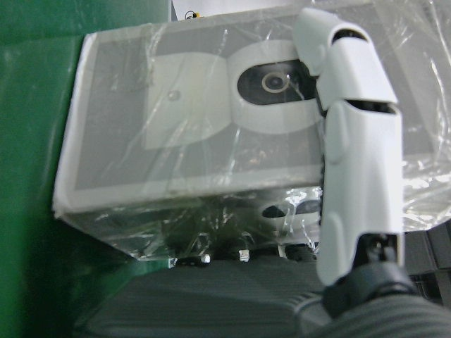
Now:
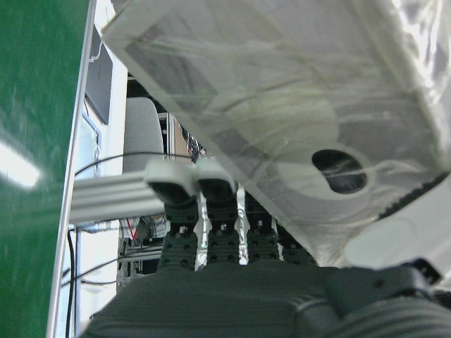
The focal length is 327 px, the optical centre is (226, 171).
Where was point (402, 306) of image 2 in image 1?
on the gripper
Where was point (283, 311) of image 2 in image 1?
on the gripper
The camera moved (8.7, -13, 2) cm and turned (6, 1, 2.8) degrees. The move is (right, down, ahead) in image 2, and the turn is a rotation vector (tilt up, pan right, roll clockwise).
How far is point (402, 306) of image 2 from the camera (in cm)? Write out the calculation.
Same point in image 1: it moves with the camera, so can't triangulate
Depth by eye ≈ 6.6 cm
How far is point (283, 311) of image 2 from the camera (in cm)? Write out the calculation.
Same point in image 1: it moves with the camera, so can't triangulate
Depth by eye ≈ 7.8 cm
